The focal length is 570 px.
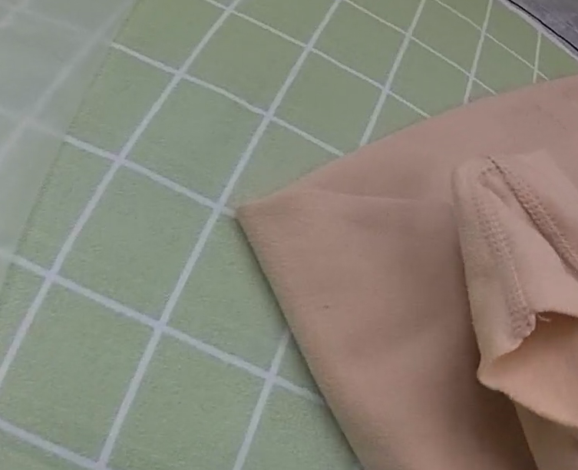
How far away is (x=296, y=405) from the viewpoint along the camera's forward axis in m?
0.175

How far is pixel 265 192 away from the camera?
0.205m

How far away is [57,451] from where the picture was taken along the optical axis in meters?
0.145

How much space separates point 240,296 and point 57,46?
12.3cm

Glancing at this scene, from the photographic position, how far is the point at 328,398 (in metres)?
0.176

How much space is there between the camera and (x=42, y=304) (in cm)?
16.1

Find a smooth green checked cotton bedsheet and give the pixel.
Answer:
[163, 262]

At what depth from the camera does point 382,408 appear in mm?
174

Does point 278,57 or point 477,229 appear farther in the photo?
point 278,57

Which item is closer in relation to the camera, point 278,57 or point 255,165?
point 255,165

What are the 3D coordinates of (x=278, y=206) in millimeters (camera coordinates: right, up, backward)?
(-4, 10, -196)

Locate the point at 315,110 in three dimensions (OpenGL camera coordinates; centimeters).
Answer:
(1.0, 5.1, -22.9)

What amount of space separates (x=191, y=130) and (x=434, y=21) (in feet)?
0.524

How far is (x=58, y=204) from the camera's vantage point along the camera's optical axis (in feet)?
0.579

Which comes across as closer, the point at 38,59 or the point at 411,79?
the point at 38,59

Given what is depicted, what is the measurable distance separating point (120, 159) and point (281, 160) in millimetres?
58

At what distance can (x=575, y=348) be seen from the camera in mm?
167
